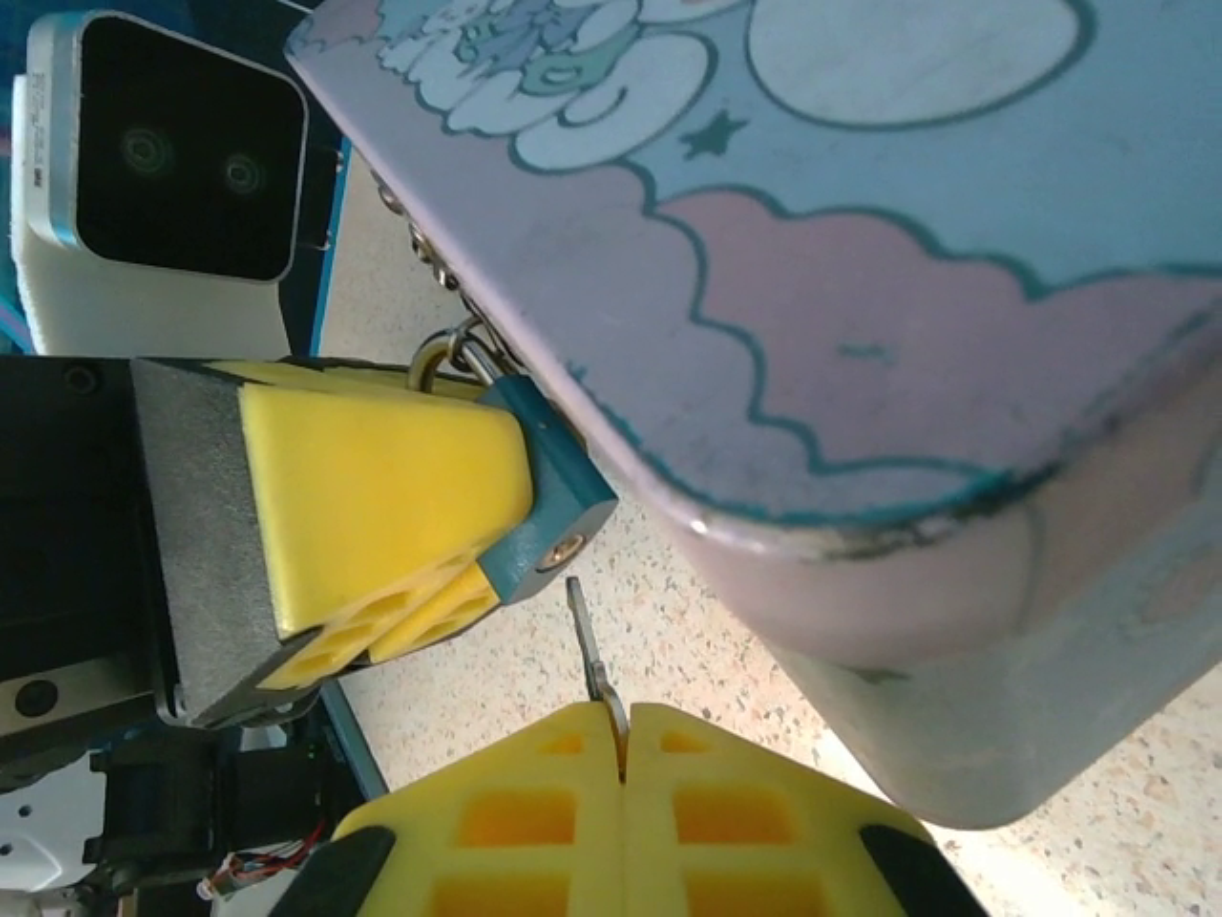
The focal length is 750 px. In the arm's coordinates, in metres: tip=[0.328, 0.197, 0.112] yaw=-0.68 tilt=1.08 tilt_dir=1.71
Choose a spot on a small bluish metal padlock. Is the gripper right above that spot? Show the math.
Small bluish metal padlock: pixel (548, 514)
Where the gripper would land: (1026, 687)
Offset right in the image ≈ -0.008 m
Offset up in the image ≈ 0.029 m
Image right, in the arm's axes = (cos(yaw), sin(yaw)) = (cos(-0.68), sin(-0.68)) = (0.778, -0.629)
Image up, in the arm's axes = (-sin(yaw), cos(yaw)) = (0.629, 0.778)
Move = offset right · image right + offset up · image up = -0.008 · (0.778, -0.629) + 0.029 · (0.629, 0.778) = (0.012, 0.028) m
Goal = tip + move = (0.328, 0.197) + (0.012, 0.028) = (0.340, 0.225) m
Length of the move = √(0.012² + 0.028²) = 0.030 m
Lined up (within 0.02 m)? 0.030 ≥ 0.02, so no
